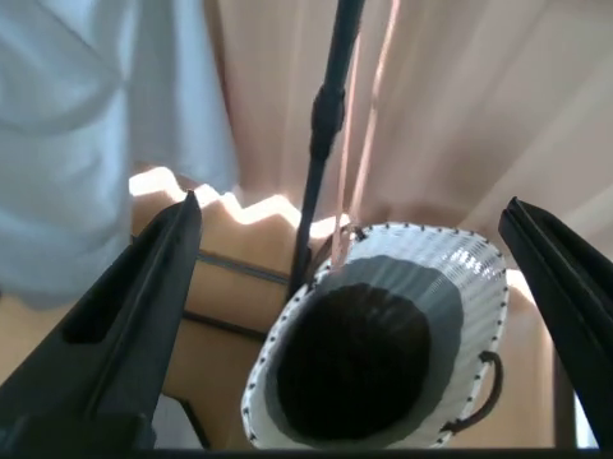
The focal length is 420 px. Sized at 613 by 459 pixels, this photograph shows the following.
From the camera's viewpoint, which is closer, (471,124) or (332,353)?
(471,124)

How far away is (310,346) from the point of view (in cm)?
99.1

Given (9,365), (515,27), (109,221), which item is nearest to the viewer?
(515,27)

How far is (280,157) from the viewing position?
92.4 cm

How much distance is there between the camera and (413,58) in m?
0.596

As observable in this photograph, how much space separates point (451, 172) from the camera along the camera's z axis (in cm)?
84.0

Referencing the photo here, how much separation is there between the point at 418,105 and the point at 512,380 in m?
0.833

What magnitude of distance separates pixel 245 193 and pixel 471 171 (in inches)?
22.54

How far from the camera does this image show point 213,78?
0.705m

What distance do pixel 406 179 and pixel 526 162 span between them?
0.239 meters

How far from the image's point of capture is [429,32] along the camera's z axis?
548 millimetres

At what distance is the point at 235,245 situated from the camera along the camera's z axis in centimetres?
109.6

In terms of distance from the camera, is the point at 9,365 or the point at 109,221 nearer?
the point at 109,221

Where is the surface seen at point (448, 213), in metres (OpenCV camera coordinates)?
(0.344, -0.039, 0.983)

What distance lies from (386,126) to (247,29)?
294 millimetres

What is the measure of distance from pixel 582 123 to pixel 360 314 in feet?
2.033

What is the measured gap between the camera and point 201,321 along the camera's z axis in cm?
102.6

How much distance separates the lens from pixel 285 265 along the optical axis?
1103 mm

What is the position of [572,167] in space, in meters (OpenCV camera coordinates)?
(0.490, -0.114, 0.735)

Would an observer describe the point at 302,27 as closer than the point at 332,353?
Yes

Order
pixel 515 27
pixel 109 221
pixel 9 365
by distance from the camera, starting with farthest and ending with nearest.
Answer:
pixel 9 365 → pixel 109 221 → pixel 515 27

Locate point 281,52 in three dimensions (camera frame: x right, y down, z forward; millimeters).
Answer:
(-37, -272, 638)

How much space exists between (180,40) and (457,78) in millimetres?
420
